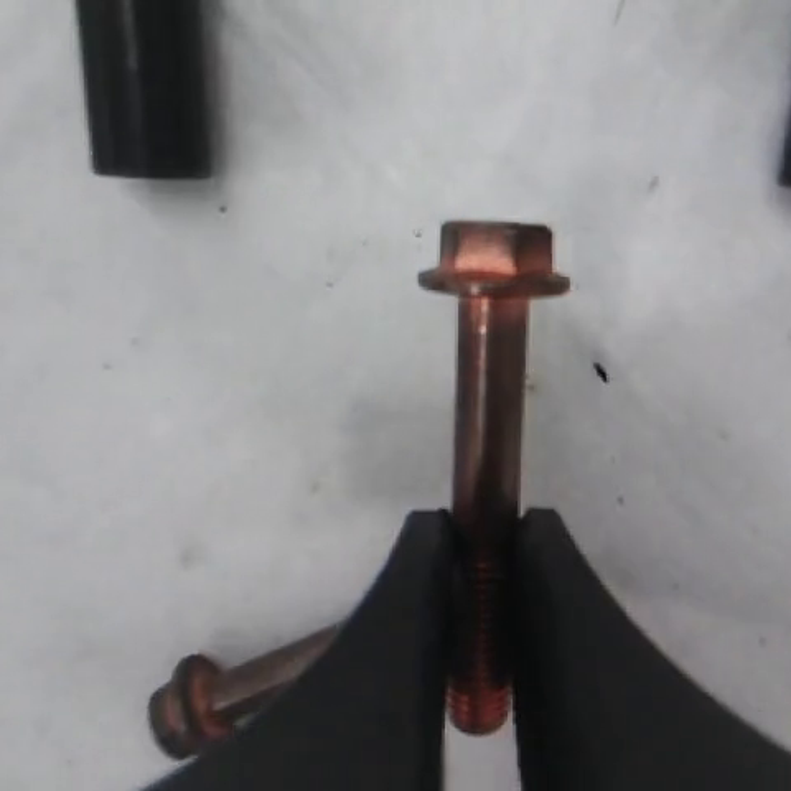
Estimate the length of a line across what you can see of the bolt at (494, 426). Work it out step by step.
Physical size ≈ 7.0 cm
Endpoints: (494, 223), (494, 730)
Apparent size = 730 - 223 = 507 px
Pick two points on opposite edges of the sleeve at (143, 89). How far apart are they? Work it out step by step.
Physical size ≈ 1.9 cm
Endpoints: (85, 93), (208, 85)
Apparent size = √((208 - 85)² + (93 - 85)²) = 123 px
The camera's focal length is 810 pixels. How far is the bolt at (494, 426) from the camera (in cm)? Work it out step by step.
Distance = focal length × physical size / apparent size = 810 × 7.0 / 507 = 11.2 cm
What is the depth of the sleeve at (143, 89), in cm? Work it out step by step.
Distance = focal length × physical size / apparent size = 810 × 1.9 / 123 = 12.5 cm
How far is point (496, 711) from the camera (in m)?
0.11
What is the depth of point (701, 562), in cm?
16.5
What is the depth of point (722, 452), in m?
0.16
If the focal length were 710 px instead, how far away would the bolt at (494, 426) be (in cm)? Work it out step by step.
Distance = focal length × physical size / apparent size = 710 × 7.0 / 507 = 9.8 cm
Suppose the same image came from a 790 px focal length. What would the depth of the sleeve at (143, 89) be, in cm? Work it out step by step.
Distance = focal length × physical size / apparent size = 790 × 1.9 / 123 = 12.2 cm
